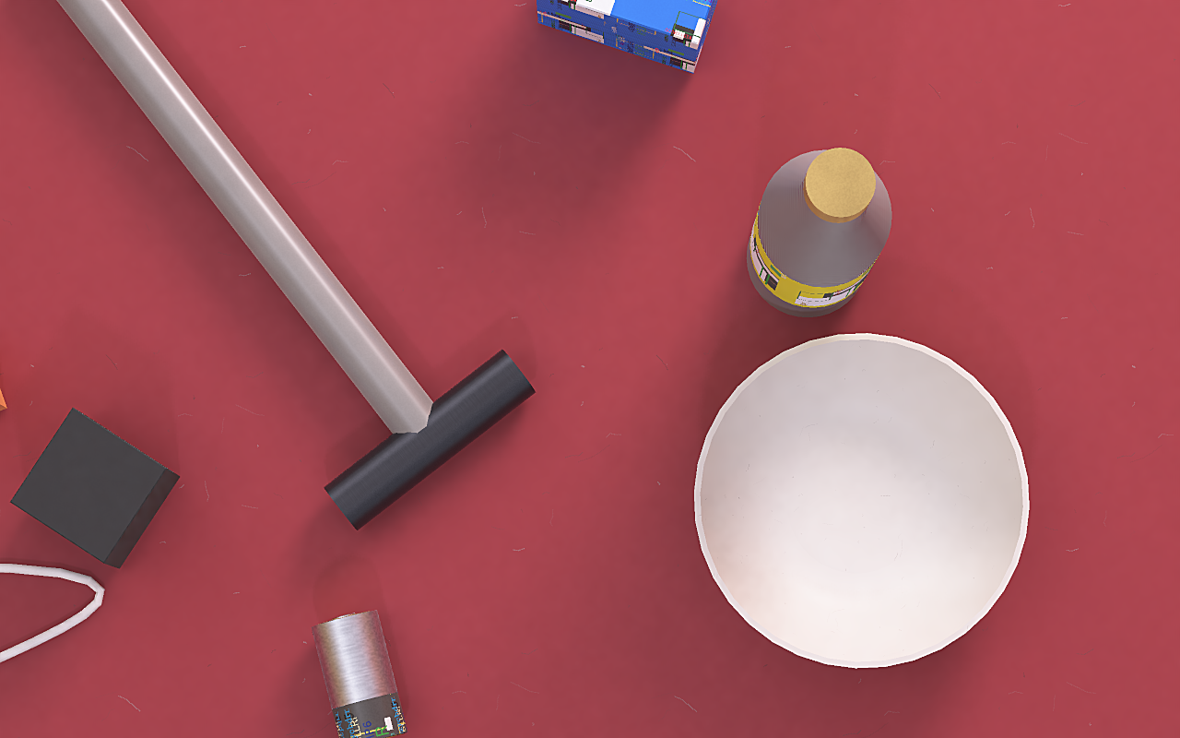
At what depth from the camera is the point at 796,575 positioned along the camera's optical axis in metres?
1.66

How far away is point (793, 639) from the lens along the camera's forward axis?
5.340 ft

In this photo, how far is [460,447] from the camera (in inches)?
65.18

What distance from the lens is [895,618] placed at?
1648 mm

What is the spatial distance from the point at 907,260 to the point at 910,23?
0.12 m

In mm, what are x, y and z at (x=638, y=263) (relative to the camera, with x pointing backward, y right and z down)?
(-1682, 24, -52)

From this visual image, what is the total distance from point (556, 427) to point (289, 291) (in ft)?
0.48

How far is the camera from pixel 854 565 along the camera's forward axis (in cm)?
166.2

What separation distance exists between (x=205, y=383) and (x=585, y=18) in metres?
0.26

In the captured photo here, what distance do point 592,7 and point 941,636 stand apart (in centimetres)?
34.3

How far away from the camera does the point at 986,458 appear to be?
1.65 meters

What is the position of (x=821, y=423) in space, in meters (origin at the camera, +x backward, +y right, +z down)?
(-1.669, 0.114, 0.027)

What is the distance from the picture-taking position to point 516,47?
1.69m

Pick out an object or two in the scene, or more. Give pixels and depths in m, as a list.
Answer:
- cube [95, 489]: 1.617 m
- bowl [861, 500]: 1.666 m

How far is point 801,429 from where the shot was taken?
1667 mm
